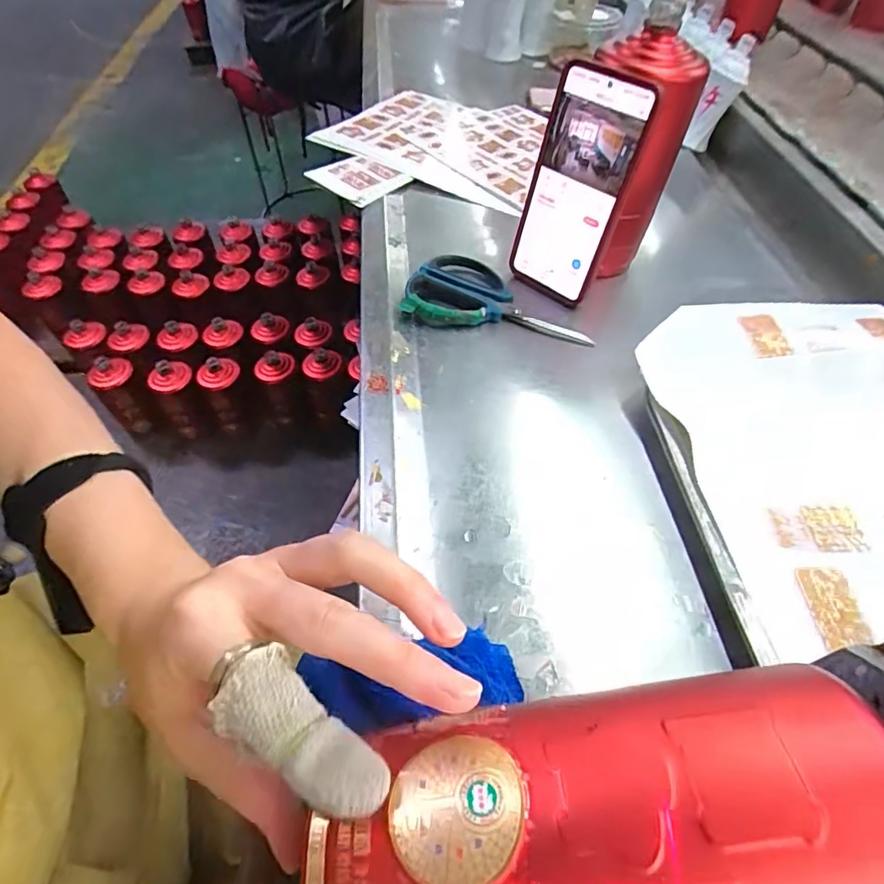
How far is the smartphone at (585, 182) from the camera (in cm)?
43.8
